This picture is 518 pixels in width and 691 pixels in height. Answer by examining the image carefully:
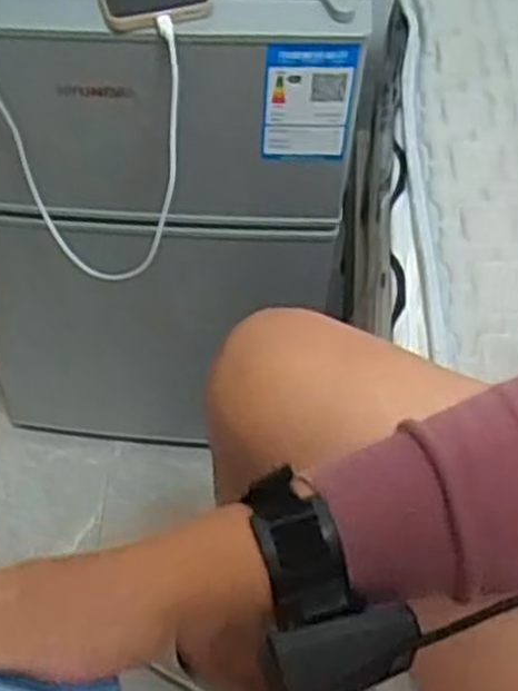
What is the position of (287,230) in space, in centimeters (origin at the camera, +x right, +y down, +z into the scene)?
(2.4, -10.4, 78.9)

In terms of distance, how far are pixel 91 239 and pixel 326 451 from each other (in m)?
0.396

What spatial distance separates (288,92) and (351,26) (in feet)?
0.221

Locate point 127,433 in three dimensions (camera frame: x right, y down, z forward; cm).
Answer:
(-17.6, 11.7, 113.8)

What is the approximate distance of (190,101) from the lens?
672mm

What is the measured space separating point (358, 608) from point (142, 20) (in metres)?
0.437

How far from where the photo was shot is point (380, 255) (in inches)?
29.21

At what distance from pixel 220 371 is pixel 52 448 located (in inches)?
25.56

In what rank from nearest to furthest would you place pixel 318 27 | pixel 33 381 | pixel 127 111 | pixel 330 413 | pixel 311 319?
pixel 330 413, pixel 311 319, pixel 318 27, pixel 127 111, pixel 33 381

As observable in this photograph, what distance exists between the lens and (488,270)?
2.290 ft

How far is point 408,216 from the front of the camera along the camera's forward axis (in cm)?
73.6

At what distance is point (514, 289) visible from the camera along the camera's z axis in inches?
27.16

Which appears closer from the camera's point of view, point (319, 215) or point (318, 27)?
point (318, 27)

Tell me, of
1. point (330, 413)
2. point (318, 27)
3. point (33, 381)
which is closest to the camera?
point (330, 413)

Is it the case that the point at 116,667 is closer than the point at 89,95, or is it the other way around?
the point at 116,667

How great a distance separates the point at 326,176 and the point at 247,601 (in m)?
0.440

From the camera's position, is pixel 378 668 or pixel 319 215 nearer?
pixel 378 668

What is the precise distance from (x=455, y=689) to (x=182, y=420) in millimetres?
715

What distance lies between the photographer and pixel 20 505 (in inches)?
42.98

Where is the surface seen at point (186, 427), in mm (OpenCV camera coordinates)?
(-98, 110, 1151)

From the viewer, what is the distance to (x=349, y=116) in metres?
0.690

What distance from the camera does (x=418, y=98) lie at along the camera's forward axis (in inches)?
31.80

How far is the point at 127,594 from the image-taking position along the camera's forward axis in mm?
370
